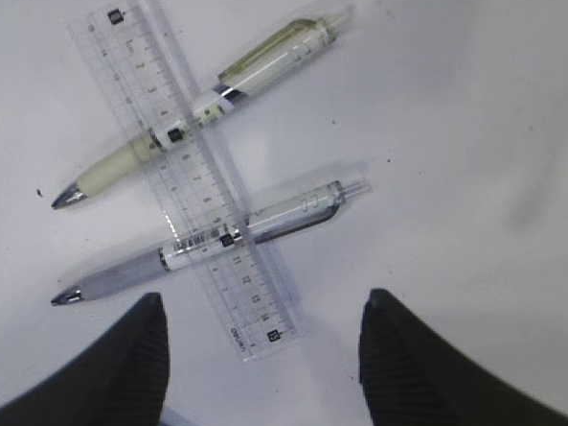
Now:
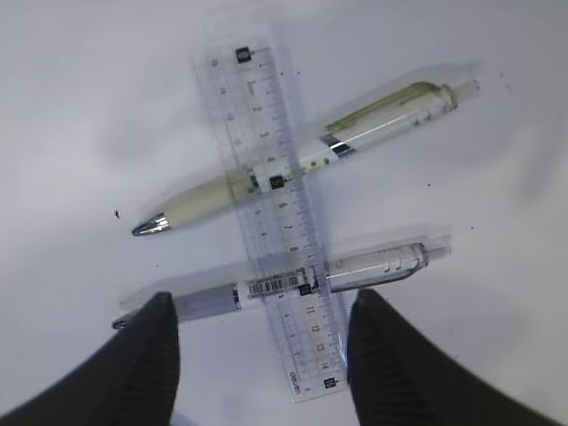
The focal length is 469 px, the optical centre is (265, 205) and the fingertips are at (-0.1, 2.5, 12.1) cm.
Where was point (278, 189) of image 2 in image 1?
[178, 142]
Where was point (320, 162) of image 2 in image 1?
[214, 110]
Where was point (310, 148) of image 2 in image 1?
[203, 99]
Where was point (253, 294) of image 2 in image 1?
[177, 252]
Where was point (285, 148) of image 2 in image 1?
[175, 100]
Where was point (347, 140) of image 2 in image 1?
[236, 85]
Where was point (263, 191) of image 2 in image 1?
[164, 146]
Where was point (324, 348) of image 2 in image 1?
[260, 299]
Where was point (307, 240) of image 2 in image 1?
[218, 189]
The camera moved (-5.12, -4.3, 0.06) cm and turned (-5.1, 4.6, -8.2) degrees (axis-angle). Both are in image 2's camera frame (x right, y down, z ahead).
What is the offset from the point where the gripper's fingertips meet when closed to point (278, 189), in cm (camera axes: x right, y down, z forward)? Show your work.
In image 1: (178, 142)
Lens distortion: small
Without the rotation = (178, 142) rotated by (5.1, -4.6, 8.2) degrees = (150, 82)
Shift in x = 150 - 278 = -128 px
Pixels from centre = 150 - 265 = -115 px
Depth = (focal length * move right - pixels from centre * move ahead) / shift = (469 * (-5.12) - (-115) * 0.06) / (-128) = (-2401.28 - (-6.9)) / (-128) = -2394.38 / (-128) = 18.7 cm
Right of the camera = (x - centre x) * depth / focal length = (278 - 265) * 18.7 / 469 = 0.5 cm
Down from the camera = (y - centre y) * depth / focal length = (189 - 205) * 18.7 / 469 = -0.6 cm
Offset = (right, down, depth) - fingertips = (0.5, -0.6, 18.7) - (-0.1, 2.5, 12.1) = (0.6, -3.1, 6.6) cm
Would closing now pinch that exact spot? no
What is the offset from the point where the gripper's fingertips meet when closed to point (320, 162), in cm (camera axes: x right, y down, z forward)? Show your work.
In image 1: (214, 110)
Lens distortion: small
Without the rotation = (214, 110) rotated by (5.1, -4.6, 8.2) degrees = (192, 55)
Shift in x = 192 - 320 = -128 px
Pixels from centre = 192 - 265 = -73 px
Depth = (focal length * move right - pixels from centre * move ahead) / shift = (469 * (-5.12) - (-73) * 0.06) / (-128) = (-2401.28 - (-4.38)) / (-128) = -2396.9 / (-128) = 18.7 cm
Right of the camera = (x - centre x) * depth / focal length = (320 - 265) * 18.7 / 469 = 2.2 cm
Down from the camera = (y - centre y) * depth / focal length = (162 - 205) * 18.7 / 469 = -1.7 cm
Offset = (right, down, depth) - fingertips = (2.2, -1.7, 18.7) - (-0.1, 2.5, 12.1) = (2.3, -4.2, 6.6) cm
Would closing now pinch that exact spot? no
